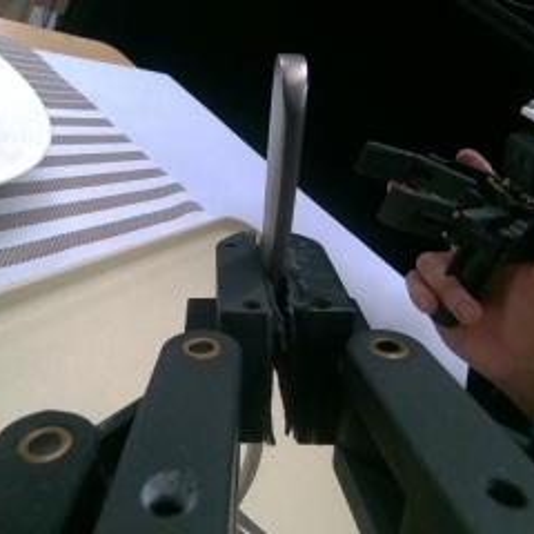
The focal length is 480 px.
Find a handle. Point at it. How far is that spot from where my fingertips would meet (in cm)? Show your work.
Where the fingertips would meet: at (258, 275), depth ≈ 11.2 cm
Handle: at (285, 156), depth ≈ 8.4 cm
Ahead = object depth - fingertip depth = 8.4 - 11.2 = -2.8 cm
Right of the fingertips ≈ 0.2 cm
Down from the fingertips ≈ -2.1 cm
Total distance = √(ahead² + right² + down²) = √((-2.8)² + 0.2² + (-2.1)²) = 3.5 cm
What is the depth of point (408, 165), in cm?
35.6
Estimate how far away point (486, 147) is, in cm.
107.7
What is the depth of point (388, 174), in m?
0.37
